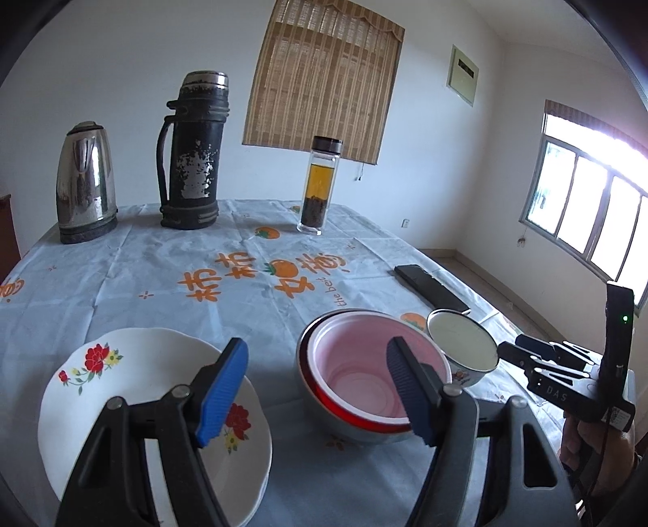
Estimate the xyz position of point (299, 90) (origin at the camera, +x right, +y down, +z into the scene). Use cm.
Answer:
(-12.9, -137.7, 144.8)

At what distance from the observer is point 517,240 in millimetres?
2326

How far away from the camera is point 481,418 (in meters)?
0.06

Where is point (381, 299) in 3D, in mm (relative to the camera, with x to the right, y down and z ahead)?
(100, 34, 369)

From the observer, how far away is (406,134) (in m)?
1.95

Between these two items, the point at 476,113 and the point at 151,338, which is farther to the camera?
the point at 476,113

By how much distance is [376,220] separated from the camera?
91.79 inches

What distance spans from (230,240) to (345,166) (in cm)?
175.0

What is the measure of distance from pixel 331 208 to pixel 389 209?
68.02 inches

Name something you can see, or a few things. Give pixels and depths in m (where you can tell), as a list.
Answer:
- worn black thermos [195, 154]: 0.386 m
- steel kettle [85, 183]
- glass tea bottle [318, 187]

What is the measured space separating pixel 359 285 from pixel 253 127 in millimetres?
1631

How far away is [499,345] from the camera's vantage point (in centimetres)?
19.6

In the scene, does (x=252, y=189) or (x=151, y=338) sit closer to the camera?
(x=151, y=338)

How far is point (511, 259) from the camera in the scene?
2425mm

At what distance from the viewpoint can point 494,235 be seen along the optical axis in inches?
102.79

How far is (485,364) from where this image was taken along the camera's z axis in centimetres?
22.6

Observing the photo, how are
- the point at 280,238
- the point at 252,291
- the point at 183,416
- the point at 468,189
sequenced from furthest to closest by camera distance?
the point at 468,189
the point at 280,238
the point at 252,291
the point at 183,416

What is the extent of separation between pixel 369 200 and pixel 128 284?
7.141 ft
